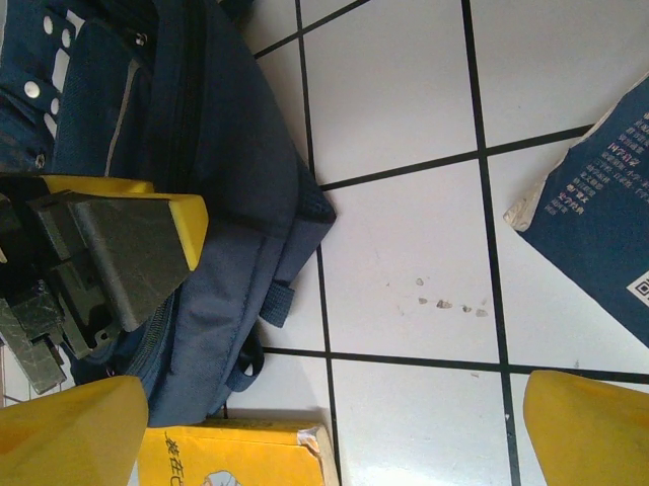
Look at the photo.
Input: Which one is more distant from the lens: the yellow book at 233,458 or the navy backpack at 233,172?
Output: The yellow book.
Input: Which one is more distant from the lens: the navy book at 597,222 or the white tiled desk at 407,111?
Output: The white tiled desk.
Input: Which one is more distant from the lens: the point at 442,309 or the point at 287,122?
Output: The point at 287,122.
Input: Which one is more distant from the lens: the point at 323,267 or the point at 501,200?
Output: The point at 323,267.
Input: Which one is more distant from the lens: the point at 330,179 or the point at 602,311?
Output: The point at 330,179.
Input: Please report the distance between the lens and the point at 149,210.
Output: 16.2 cm.
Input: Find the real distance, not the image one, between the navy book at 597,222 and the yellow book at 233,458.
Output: 25.8 cm.
